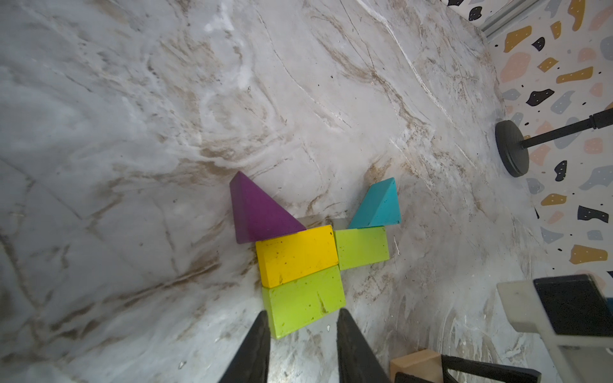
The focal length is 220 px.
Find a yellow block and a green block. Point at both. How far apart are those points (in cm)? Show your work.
Yellow block: pixel (296, 255), depth ≈ 15.4 cm
Green block: pixel (304, 295), depth ≈ 15.1 cm
Gap across the image ≈ 2.6 cm
Depth gap = 15.4 - 15.1 = 0.3 cm
Straight-line distance = sqrt(gap across the image^2 + depth gap^2) = sqrt(2.6^2 + 0.3^2) = 2.6 cm
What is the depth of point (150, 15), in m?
0.149
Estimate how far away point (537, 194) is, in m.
0.519
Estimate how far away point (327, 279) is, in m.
0.162
